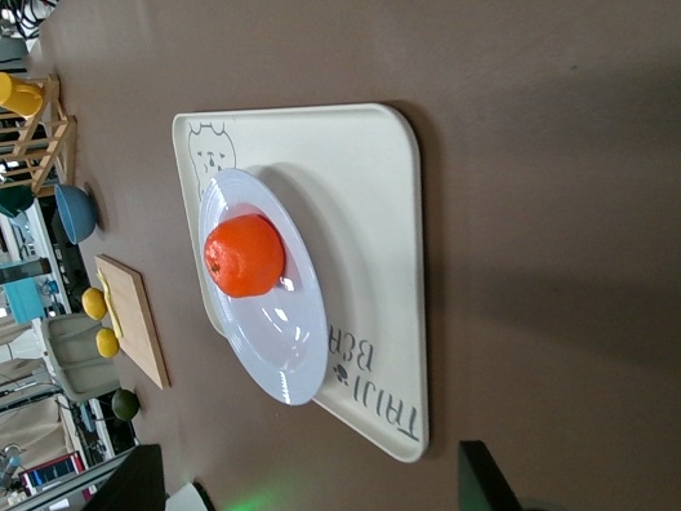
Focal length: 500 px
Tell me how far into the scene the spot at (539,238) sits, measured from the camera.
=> It's roughly 25.1 cm from the lens.
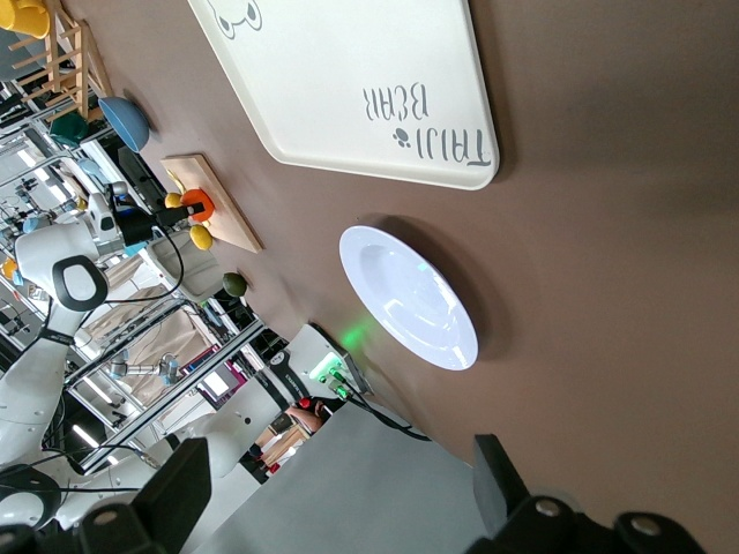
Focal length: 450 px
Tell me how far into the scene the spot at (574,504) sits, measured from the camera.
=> It's roughly 63.5 cm from the lens.
